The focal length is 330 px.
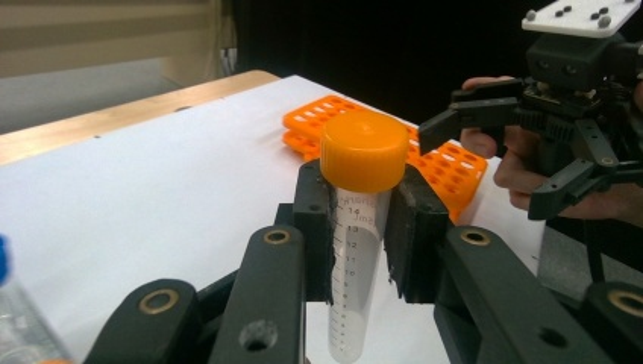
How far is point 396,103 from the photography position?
3.852ft

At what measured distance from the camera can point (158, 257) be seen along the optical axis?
11.05 inches

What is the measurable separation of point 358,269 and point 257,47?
4.921ft

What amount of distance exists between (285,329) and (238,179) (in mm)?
345

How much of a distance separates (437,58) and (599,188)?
0.940 m

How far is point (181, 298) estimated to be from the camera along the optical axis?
60 millimetres

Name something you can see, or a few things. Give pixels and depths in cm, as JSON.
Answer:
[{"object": "orange-capped tube", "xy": [357, 251], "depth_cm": 9.7}, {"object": "orange rack", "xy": [454, 163], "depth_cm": 39.2}]

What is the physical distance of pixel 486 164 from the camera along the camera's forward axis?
402 millimetres

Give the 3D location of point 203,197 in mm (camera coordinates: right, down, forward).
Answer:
(-124, 17, 349)

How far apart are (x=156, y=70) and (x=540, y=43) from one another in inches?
91.75

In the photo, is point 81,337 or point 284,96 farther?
point 284,96

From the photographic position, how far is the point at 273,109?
0.538 meters

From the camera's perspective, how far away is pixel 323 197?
0.087 meters

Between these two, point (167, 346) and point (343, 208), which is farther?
point (343, 208)

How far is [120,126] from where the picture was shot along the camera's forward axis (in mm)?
463

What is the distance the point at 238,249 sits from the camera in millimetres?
301

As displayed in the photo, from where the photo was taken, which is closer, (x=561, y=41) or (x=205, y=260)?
(x=561, y=41)

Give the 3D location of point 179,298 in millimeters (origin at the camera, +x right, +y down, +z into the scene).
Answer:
(-26, 21, 60)
